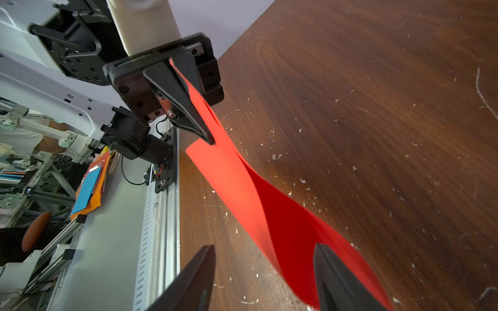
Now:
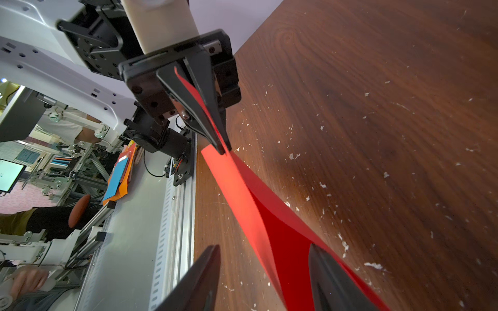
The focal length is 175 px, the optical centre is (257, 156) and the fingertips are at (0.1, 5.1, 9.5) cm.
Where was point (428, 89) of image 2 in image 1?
[384, 96]
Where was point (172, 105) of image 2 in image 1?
[159, 104]
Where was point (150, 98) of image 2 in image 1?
[136, 98]
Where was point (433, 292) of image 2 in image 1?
[393, 260]
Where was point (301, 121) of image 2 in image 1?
[282, 125]
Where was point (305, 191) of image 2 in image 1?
[287, 187]
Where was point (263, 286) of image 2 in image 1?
[252, 278]
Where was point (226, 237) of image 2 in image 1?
[213, 237]
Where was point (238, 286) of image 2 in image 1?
[228, 282]
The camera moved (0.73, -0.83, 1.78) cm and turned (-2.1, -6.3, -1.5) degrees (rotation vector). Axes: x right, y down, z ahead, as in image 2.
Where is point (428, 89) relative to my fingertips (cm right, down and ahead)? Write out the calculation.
Match in image 1: (384, 96)
Lens distortion: small
Corrected for the turn = (384, 96) rotated by (2.1, 6.3, 1.5) degrees = (420, 87)
Disparity in x = 420 − 428 = -8 px, too small to triangulate
Depth by eye ≈ 18.1 cm
Right of the camera ≈ 17.8 cm
Down from the camera ≈ -6.6 cm
From the fingertips = (right, down, depth) − fingertips = (17.8, -6.6, 18.1) − (0.1, 5.1, 9.5) = (17.7, -11.7, 8.6) cm
Would closing now pinch that exact spot? no
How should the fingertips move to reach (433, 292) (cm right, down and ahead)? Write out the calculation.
Match in image 1: (393, 260)
Lens distortion: small
Corrected for the turn = (393, 260) rotated by (2.1, 6.3, 1.5) degrees = (420, 265)
Disparity in y = 265 − 292 = -27 px
Pixels from centre = 265 − 156 = 109 px
Depth = (focal length × move down − pixels from centre × move ahead) ÷ disparity = (175 × (-0.83) − 109 × 1.78) ÷ (-27) = (-145.25 − 194.02) ÷ (-27) = -339.27 ÷ (-27) = 12.6 cm
Right of the camera ≈ 12.8 cm
Down from the camera ≈ 9.3 cm
From the fingertips = (right, down, depth) − fingertips = (12.8, 9.3, 12.6) − (0.1, 5.1, 9.5) = (12.7, 4.2, 3.1) cm
Would closing now pinch that exact spot? no
